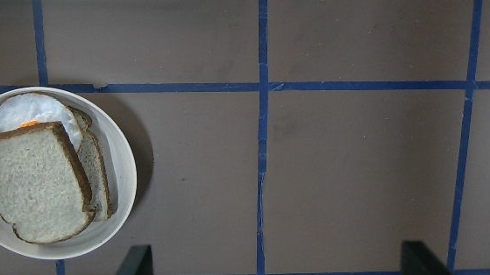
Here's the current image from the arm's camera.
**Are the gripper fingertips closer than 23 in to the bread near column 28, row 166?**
yes

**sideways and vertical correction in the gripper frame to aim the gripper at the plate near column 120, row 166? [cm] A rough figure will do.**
The gripper should go 15 cm left and 5 cm down.

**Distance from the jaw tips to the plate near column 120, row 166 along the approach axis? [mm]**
306 mm.

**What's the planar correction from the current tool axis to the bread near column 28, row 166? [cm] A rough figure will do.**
Shift 24 cm left and 4 cm down.

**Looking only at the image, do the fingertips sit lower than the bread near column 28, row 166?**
Yes.

